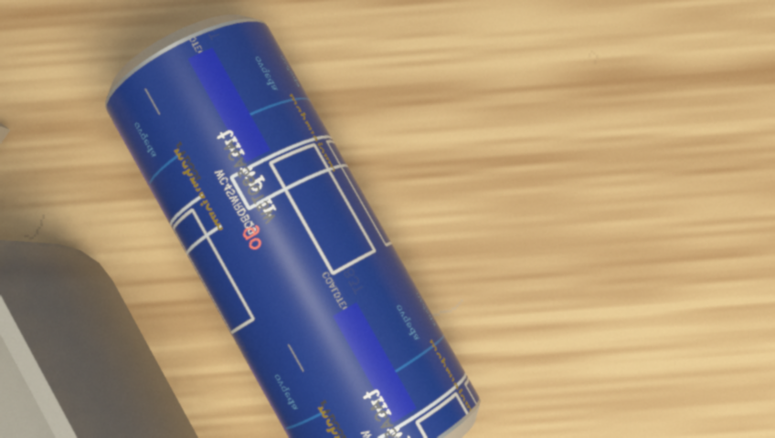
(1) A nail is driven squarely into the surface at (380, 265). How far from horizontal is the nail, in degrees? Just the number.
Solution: 38
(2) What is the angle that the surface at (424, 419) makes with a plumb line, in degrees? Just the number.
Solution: 67
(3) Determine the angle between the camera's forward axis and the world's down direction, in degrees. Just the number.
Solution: 3
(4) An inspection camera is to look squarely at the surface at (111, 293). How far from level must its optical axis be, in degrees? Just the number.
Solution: 0
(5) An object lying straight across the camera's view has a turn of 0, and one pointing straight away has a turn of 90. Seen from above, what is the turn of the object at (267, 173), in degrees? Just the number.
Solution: 60
